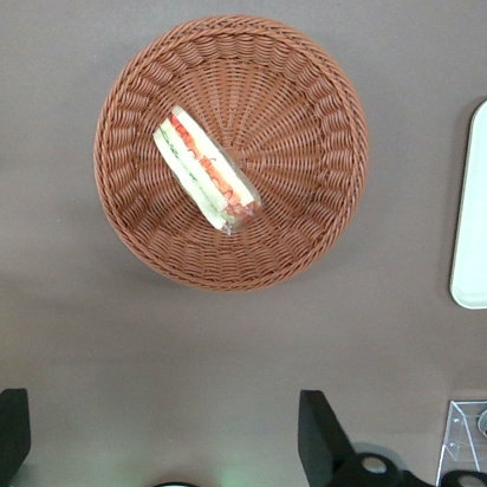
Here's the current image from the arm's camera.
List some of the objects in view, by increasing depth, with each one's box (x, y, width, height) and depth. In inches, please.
1. wrapped sandwich: [154, 106, 107, 128]; 17.2 in
2. brown wicker basket: [95, 15, 273, 276]; 20.1 in

